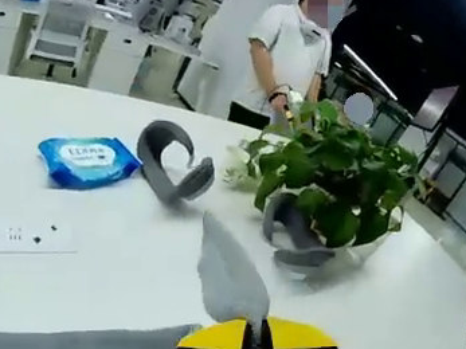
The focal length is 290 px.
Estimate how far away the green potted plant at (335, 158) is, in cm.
56.0
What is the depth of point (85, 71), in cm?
198.5
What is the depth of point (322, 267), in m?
0.585
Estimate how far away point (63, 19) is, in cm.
154.0
